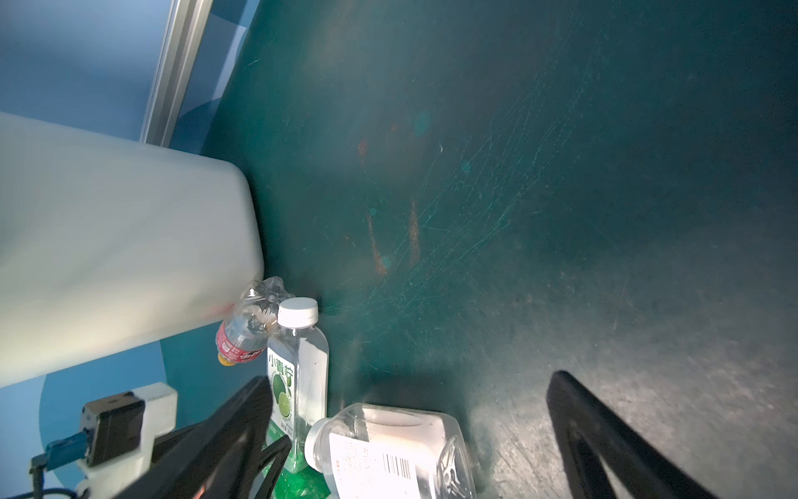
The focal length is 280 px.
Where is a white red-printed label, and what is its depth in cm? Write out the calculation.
Pixel: (239, 356)
Edge pixels: (216, 335), (254, 359)
Size in pixels = √((254 - 216)² + (359 - 335)²) = 45 px
True size ≈ 5.1 cm
Depth = focal length · true size / size in pixels = 280 · 5.1 / 45 = 31.7 cm
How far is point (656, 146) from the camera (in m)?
0.141
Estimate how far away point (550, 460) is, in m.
0.174
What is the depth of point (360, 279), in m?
0.271
